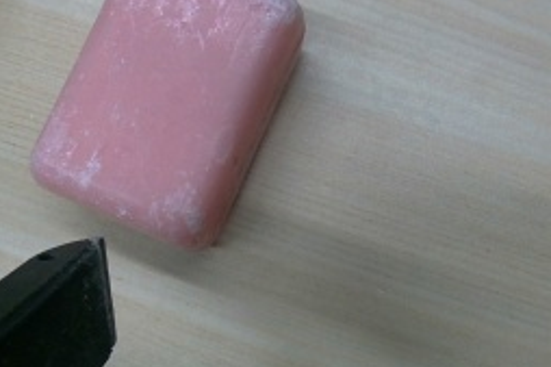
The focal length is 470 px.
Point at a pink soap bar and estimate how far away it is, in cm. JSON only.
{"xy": [157, 122], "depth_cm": 12.4}
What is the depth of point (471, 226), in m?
0.15
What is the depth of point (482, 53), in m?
0.15
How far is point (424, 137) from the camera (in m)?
0.15
